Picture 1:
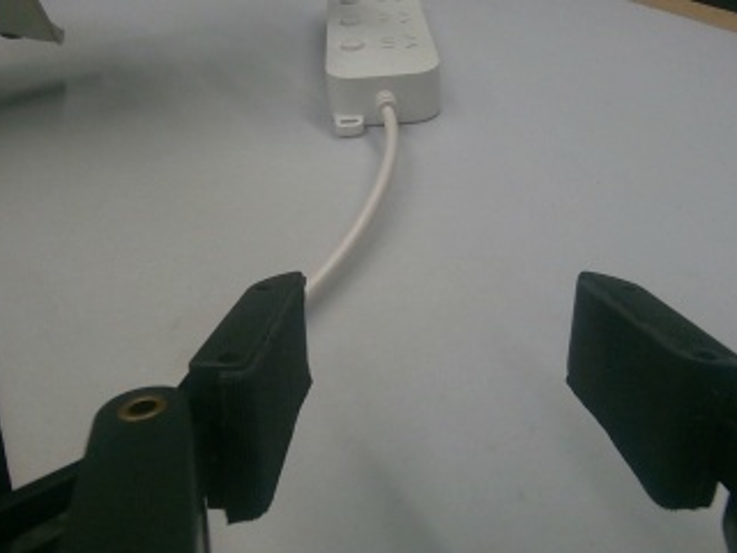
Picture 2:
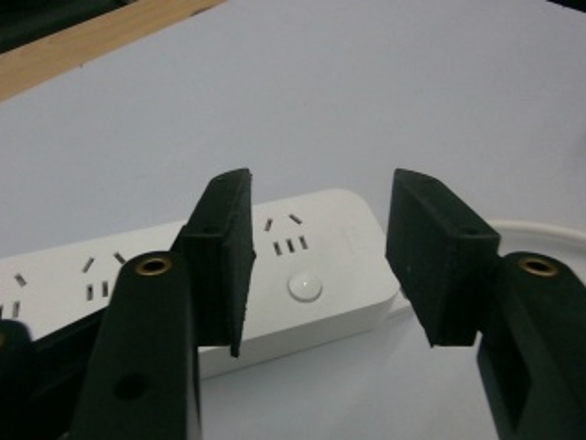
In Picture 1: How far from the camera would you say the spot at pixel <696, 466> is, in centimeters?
About 7.1 centimeters

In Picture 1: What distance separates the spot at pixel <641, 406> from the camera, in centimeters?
About 7.9 centimeters

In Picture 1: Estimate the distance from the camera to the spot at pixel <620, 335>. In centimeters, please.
About 8.4 centimeters

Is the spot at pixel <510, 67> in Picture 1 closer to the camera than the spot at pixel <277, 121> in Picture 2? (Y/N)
N

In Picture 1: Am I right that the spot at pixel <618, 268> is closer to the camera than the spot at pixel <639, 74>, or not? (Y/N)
Y

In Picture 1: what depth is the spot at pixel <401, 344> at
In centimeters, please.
About 19.0 centimeters

